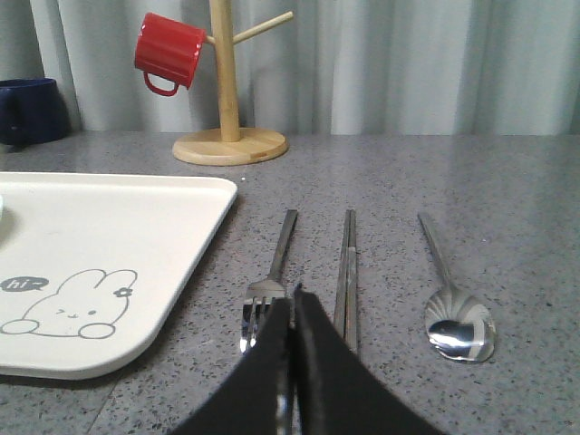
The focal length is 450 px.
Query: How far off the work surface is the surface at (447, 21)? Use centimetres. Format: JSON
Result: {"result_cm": 14.9}
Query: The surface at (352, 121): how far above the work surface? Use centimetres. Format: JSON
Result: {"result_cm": 1.9}
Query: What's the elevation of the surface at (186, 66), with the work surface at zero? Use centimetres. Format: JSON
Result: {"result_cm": 11.0}
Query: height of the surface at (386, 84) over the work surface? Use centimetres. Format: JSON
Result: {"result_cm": 6.7}
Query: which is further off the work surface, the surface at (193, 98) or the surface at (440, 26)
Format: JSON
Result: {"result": "surface at (440, 26)"}
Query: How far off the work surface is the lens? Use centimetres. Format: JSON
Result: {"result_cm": 16.8}
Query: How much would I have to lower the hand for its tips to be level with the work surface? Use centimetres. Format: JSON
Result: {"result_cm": 9.2}
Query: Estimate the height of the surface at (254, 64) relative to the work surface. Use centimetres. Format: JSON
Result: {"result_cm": 9.6}
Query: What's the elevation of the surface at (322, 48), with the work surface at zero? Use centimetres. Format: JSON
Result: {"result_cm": 11.7}
